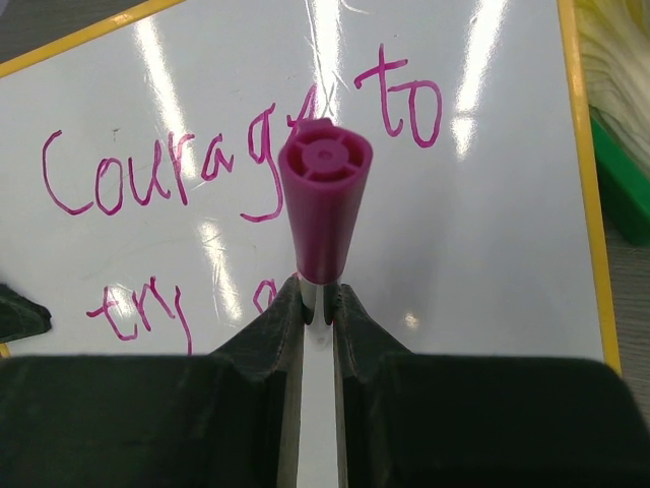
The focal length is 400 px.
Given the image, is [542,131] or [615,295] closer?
[542,131]

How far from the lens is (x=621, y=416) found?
1.24 inches

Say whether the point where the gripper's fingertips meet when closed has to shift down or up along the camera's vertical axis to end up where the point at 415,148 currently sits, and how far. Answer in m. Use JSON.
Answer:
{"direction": "up", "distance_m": 0.059}

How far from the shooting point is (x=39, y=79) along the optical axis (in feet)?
0.67

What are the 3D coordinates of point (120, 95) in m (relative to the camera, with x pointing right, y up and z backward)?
(-0.103, 0.074, -0.196)

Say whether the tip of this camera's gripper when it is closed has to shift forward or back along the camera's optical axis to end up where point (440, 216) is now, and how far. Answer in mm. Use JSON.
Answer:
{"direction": "forward", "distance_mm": 26}

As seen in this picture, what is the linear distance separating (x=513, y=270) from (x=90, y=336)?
237 mm

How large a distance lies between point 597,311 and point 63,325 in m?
0.29

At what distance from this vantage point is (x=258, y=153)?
0.19 metres

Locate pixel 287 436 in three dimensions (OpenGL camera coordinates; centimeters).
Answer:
(-0.7, -3.5, -7.2)

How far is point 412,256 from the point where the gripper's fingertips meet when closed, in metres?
0.06

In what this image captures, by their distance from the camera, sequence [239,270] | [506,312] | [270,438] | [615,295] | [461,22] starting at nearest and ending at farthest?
[270,438]
[461,22]
[506,312]
[239,270]
[615,295]

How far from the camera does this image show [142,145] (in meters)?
0.20

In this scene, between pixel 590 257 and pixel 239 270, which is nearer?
pixel 590 257

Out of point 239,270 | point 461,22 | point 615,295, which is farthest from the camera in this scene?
point 615,295

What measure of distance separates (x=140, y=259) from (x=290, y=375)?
171 mm

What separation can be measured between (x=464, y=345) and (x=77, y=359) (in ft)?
0.58

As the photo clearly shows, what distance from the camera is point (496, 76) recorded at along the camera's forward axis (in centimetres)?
15.8

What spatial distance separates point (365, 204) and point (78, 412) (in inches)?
6.22

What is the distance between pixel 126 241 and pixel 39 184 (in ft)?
0.20

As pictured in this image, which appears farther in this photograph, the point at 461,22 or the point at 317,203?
the point at 461,22

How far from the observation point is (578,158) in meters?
0.16

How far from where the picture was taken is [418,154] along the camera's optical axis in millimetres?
172

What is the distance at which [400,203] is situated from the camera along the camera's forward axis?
0.18m

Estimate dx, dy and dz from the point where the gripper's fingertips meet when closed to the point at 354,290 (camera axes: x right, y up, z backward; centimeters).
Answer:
(1.6, -0.4, -4.3)

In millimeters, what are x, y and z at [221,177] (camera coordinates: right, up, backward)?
(-51, 32, -195)

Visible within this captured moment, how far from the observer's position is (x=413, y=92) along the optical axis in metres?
0.17
